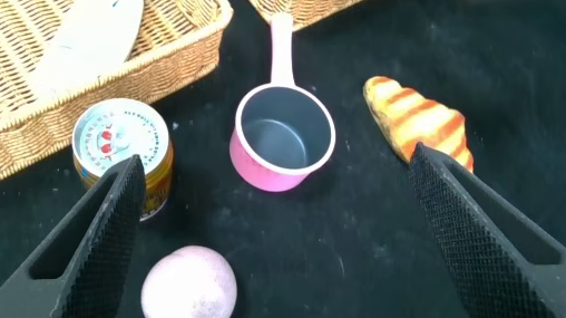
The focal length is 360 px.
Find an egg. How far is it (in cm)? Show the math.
Location: (189, 290)
Opposite edges: (142, 294), (236, 294)
Size in the image = 236 - 142 = 94 px
Real size ≈ 6.6 cm
Distance from the camera = focal length * real size / size in the image = 360 * 6.6 / 94 = 25.3 cm
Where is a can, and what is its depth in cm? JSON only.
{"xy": [119, 131], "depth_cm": 23.7}
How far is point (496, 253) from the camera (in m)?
0.08
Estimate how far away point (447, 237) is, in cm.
10.3
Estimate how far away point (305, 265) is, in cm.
32.0
